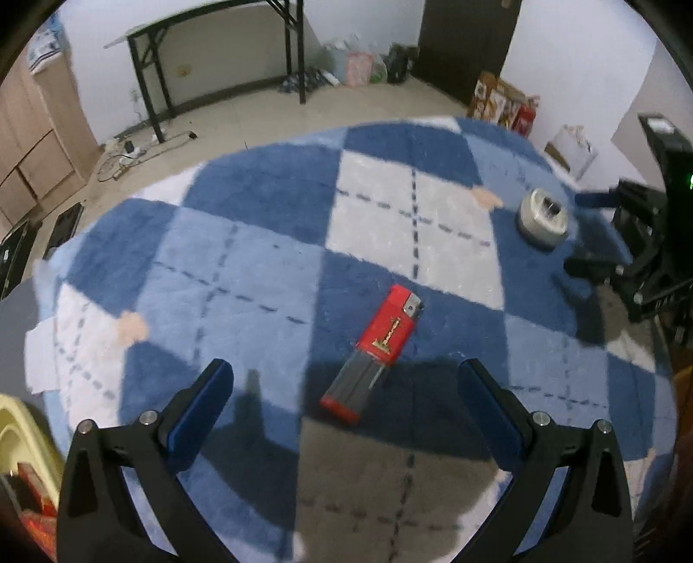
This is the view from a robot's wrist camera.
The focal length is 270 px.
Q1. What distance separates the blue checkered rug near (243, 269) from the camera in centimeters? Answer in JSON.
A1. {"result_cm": 15.3}

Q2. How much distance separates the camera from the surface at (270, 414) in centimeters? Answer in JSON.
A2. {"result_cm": 12.0}

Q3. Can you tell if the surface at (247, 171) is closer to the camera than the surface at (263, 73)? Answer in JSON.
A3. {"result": true}

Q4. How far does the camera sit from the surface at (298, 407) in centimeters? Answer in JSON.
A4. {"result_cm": 12.2}

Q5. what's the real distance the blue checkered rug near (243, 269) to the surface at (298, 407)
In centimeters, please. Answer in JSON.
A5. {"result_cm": 8.5}

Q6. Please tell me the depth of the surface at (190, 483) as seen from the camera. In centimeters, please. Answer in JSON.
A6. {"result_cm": 9.7}

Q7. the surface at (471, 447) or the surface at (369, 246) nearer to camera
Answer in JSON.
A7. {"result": "surface at (471, 447)"}

